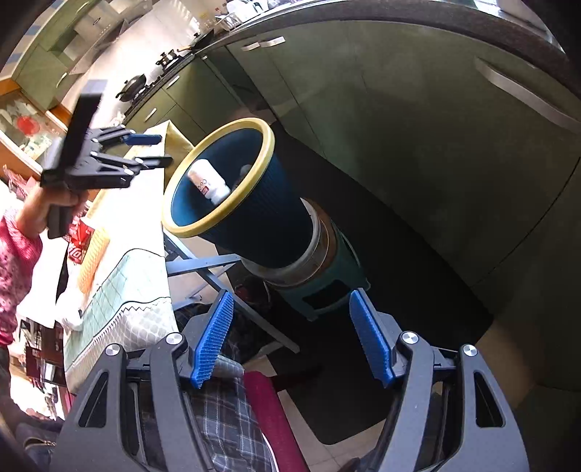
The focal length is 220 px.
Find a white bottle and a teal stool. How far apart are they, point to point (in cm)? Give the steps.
White bottle: at (209, 182), depth ≈ 35.7 cm
Teal stool: at (327, 291), depth ≈ 58.3 cm
Difference across the image ≈ 33.6 cm
Depth difference = 58.3 − 35.7 = 22.6 cm
Straight-line distance = √(difference across the image² + depth difference²) = √(33.6² + 22.6²) = 40.5 cm
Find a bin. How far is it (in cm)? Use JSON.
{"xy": [261, 214], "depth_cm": 30.6}
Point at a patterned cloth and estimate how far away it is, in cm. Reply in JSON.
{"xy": [127, 291], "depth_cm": 22.1}
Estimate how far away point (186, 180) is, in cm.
38.9
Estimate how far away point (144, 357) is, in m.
0.063
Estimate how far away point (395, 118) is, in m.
0.377
